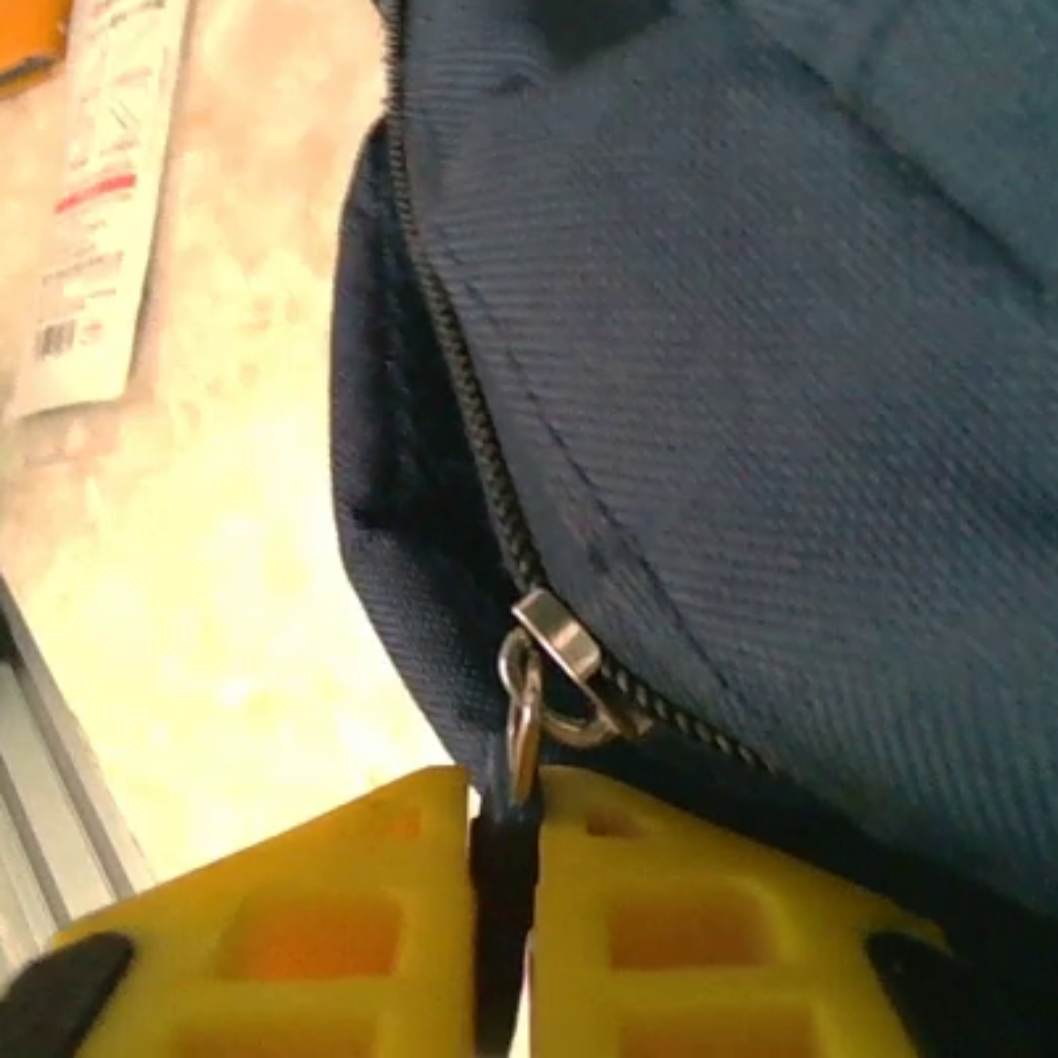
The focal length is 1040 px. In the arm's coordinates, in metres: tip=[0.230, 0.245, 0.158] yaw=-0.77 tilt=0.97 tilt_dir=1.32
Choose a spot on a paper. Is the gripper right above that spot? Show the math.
Paper: at (112, 135)
Spot straight below the gripper: (916, 816)
Gap right in the image ≈ -0.284 m
Gap up in the image ≈ 0.271 m
Image right, in the arm's axes = (cos(yaw), sin(yaw)) = (cos(-0.77), sin(-0.77)) = (0.718, -0.696)
Image up, in the arm's axes = (-sin(yaw), cos(yaw)) = (0.696, 0.718)
Move = gap right × image right + gap up × image up = -0.284 × (0.718, -0.696) + 0.271 × (0.696, 0.718) = (-0.015, 0.392) m
New position = tip + move = (0.230, 0.245) + (-0.015, 0.392) = (0.215, 0.637) m
Distance to move = √((-0.015)² + 0.392²) = 0.392 m
Lined up (within 0.02 m)? 0.392 ≥ 0.02, so no
